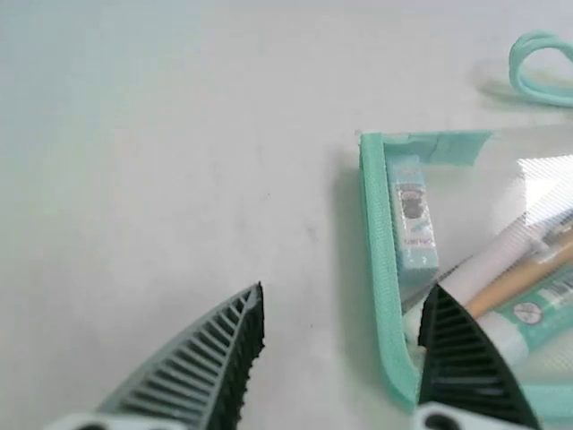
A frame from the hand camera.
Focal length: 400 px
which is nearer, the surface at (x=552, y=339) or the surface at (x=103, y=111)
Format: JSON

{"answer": "surface at (x=552, y=339)"}

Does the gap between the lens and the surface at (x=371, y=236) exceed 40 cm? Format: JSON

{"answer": false}

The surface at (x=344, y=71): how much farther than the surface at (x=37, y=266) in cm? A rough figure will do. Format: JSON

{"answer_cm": 5}

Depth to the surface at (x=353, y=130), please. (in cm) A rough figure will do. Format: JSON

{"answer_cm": 23}

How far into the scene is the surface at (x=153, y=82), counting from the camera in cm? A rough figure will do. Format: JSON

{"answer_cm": 26}

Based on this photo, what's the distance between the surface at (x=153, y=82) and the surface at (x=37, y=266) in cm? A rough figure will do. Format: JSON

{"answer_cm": 13}

